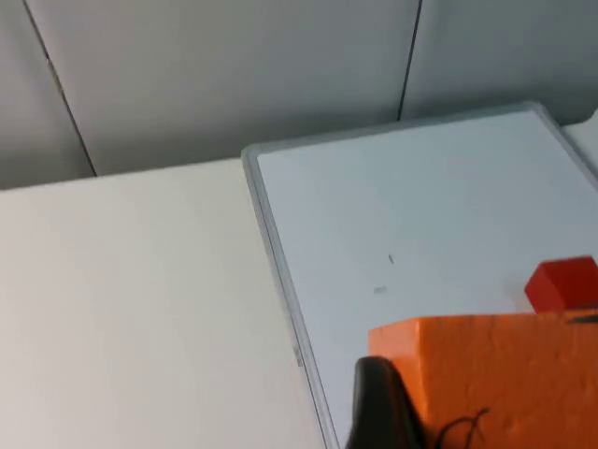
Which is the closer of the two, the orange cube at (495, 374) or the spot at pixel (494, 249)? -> Should be the orange cube at (495, 374).
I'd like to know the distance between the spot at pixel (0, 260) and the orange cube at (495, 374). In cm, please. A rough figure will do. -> It comes to 59 cm.
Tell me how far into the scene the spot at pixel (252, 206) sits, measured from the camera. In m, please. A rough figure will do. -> It's roughly 0.64 m from the lens.
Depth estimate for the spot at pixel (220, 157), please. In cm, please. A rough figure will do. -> 75 cm or so.
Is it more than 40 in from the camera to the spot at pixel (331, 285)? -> no
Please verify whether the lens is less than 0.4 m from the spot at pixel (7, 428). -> no
